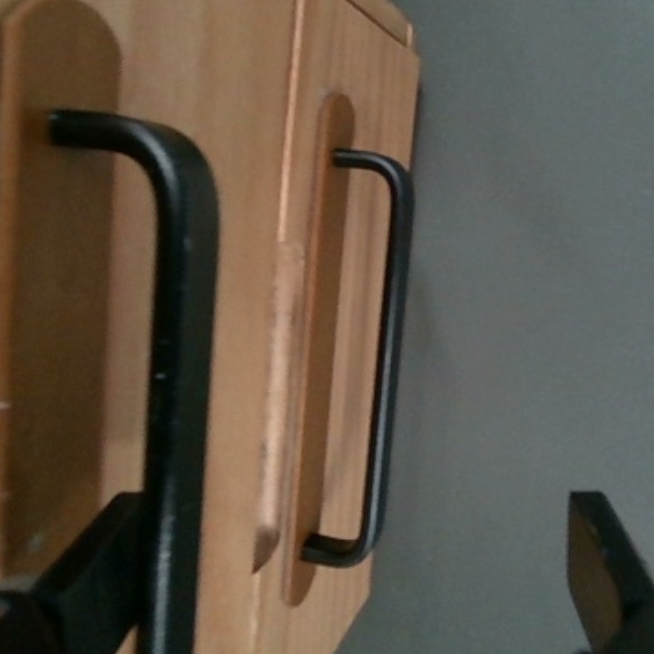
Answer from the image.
How far is it from the fingertips to the matching handle at (386, 356) (centimetres)? No need to be exact. Don't use digits.
Answer:
Thirteen centimetres
